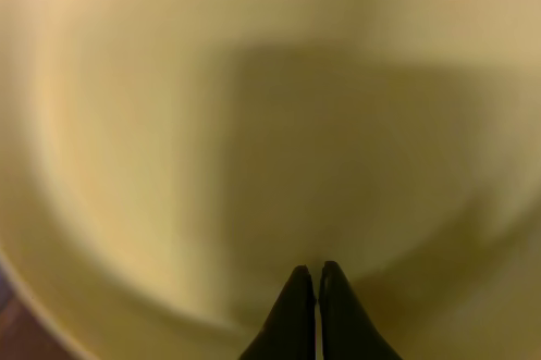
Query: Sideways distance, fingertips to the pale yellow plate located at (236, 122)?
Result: Roughly 0.022 m left.
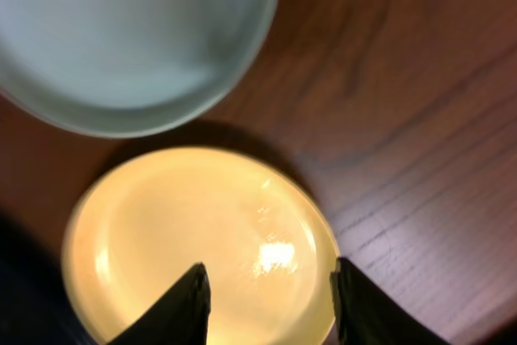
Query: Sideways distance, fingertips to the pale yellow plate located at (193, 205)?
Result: Roughly 0.047 m left.
